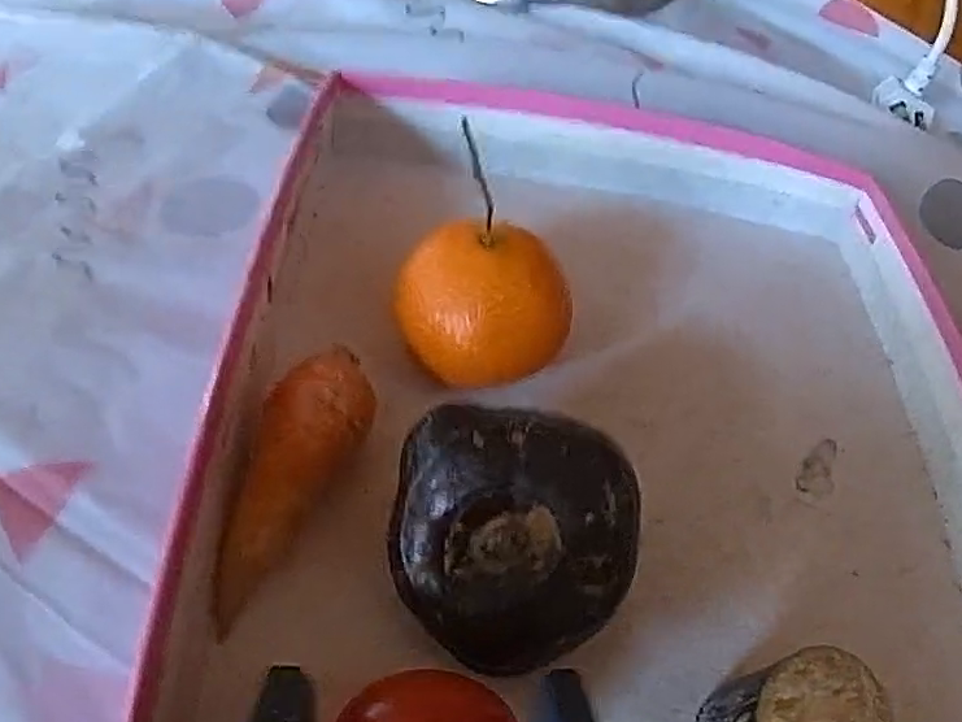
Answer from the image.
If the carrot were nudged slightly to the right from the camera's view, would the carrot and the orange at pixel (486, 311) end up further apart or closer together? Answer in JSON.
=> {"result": "closer together"}
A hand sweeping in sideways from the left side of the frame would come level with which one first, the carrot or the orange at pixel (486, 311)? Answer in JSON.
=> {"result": "the carrot"}
